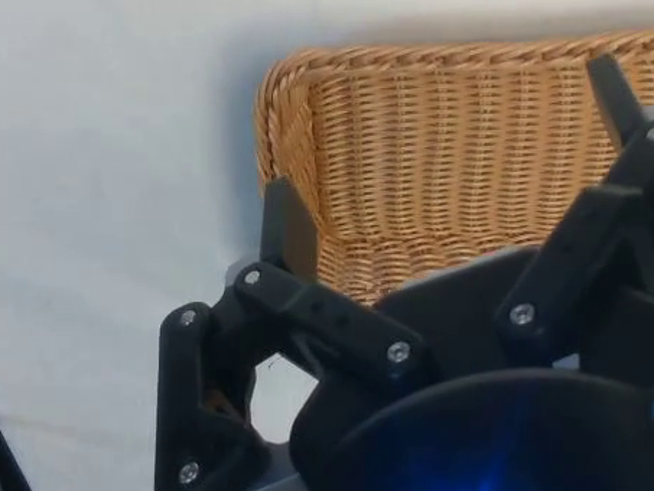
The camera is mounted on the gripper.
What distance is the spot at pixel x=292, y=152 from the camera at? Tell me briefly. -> 51.0 cm or so.
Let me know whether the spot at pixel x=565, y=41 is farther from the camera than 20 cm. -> yes
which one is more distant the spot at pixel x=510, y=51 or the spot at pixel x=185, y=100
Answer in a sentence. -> I'd go with the spot at pixel x=185, y=100.
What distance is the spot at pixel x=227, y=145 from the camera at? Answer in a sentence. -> I'd say 55.6 cm.
